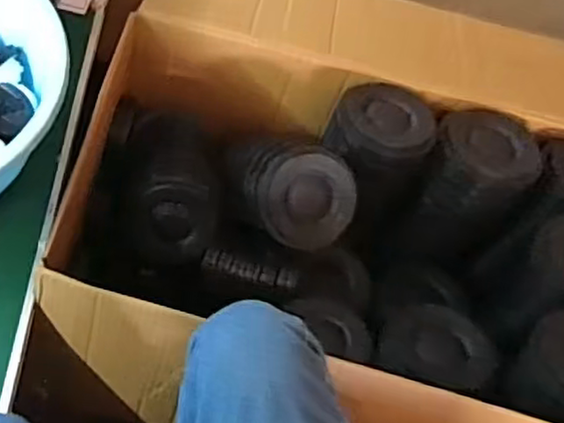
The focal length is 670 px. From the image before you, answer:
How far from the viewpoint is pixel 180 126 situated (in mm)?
988

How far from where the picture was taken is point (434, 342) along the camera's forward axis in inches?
34.65

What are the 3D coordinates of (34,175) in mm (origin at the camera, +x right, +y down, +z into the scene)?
(-283, -39, 730)

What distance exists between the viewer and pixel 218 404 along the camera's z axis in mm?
562

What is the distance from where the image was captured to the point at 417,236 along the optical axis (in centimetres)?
98.2

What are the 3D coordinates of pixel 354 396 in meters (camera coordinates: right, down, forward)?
(0.069, 0.200, 0.800)

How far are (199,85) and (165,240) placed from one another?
263 millimetres

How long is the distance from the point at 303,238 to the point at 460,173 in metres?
0.202

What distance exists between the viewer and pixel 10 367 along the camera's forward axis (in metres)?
0.644

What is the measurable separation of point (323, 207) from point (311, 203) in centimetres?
1.7

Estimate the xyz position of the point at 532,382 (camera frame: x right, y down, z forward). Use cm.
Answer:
(25.6, 18.1, 84.2)

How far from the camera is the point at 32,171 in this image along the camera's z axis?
72.8 centimetres

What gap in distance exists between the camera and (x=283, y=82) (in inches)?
38.41

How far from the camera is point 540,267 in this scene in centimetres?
89.0

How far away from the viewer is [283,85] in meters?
0.980
